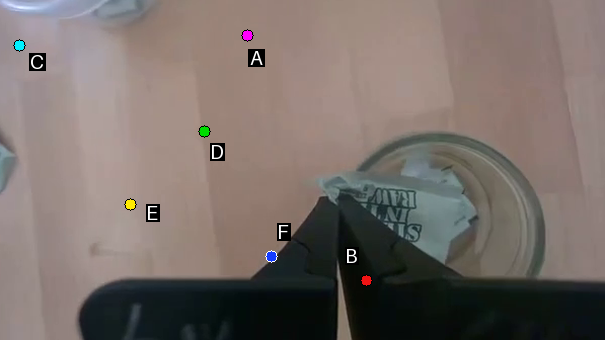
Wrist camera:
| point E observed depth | 21 cm |
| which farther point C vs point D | point C |
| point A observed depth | 19 cm |
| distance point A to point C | 18 cm |
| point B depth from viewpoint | 7 cm |
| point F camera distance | 19 cm |
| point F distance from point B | 13 cm |
